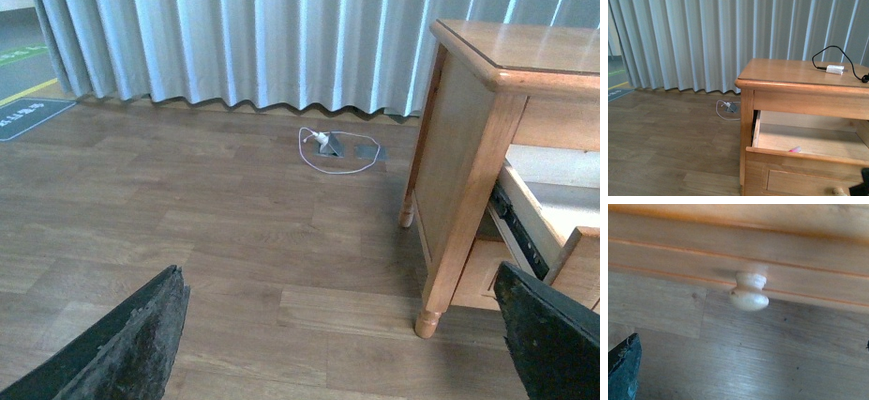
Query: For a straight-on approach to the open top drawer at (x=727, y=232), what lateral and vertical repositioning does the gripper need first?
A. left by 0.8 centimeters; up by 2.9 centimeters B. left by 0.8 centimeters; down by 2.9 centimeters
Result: A. left by 0.8 centimeters; up by 2.9 centimeters
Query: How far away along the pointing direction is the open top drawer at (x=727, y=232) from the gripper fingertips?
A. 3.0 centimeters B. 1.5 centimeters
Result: A. 3.0 centimeters
